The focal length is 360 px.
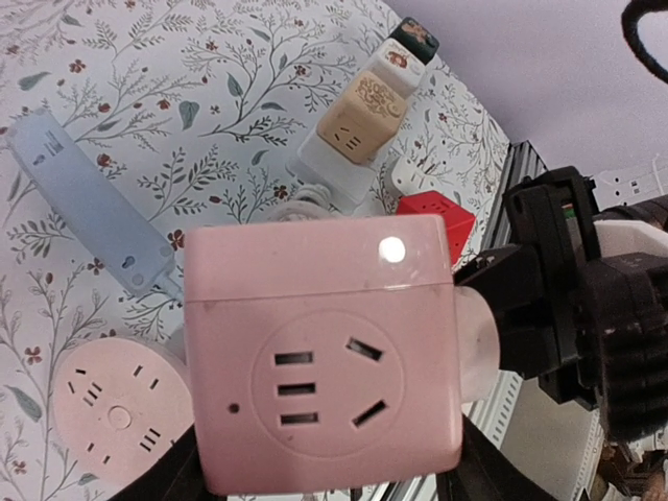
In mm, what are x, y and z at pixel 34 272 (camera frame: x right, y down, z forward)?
(-216, 20, 197)

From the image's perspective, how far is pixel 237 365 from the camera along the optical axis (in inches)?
2.59

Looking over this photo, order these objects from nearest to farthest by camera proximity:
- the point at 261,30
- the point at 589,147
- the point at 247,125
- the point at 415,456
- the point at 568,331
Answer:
the point at 415,456 → the point at 568,331 → the point at 247,125 → the point at 261,30 → the point at 589,147

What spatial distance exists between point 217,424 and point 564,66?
2.338 ft

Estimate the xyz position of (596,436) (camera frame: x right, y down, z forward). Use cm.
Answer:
(56.8, 41.0, 53.9)

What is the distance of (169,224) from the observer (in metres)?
0.262

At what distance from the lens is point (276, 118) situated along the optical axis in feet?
1.117

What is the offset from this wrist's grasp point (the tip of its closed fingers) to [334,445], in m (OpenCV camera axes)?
(0.000, -0.012, -0.028)

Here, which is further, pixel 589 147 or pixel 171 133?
pixel 589 147

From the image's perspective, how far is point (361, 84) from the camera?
0.941ft

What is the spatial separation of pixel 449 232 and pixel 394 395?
0.855 ft

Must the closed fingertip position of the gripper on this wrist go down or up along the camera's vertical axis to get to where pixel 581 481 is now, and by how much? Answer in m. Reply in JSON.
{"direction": "down", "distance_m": 0.418}

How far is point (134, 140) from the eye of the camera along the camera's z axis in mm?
262

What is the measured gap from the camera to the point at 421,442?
0.066 meters

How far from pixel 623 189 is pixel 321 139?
0.409 m

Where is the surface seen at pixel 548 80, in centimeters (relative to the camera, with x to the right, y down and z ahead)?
(40.4, -30.6, 52.9)

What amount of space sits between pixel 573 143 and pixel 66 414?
34.15 inches

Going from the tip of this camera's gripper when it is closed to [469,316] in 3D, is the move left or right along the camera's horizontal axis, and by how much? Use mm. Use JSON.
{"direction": "right", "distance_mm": 37}

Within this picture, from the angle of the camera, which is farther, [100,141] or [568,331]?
[100,141]

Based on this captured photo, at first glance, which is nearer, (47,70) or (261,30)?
(47,70)

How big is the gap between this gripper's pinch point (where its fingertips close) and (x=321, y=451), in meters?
0.030

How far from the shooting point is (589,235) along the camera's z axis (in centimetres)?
11.0

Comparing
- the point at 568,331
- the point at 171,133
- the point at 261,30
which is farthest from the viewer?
the point at 261,30

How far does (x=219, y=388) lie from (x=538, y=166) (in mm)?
754

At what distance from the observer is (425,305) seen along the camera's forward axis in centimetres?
7.1

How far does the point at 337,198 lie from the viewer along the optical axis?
1.080 ft

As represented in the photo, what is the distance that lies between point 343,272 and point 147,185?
0.813ft
